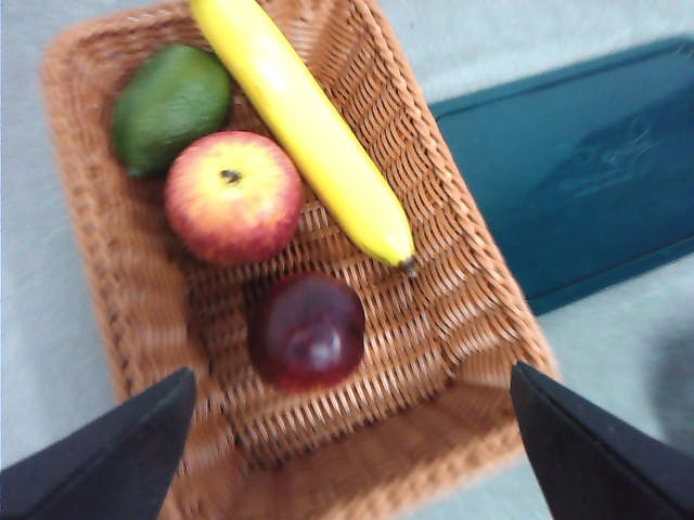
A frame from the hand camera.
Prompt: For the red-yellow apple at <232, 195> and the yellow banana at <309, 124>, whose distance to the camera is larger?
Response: the yellow banana

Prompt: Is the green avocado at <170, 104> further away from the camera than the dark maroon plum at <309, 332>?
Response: yes

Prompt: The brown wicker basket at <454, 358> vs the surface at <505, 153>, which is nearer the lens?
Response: the brown wicker basket at <454, 358>

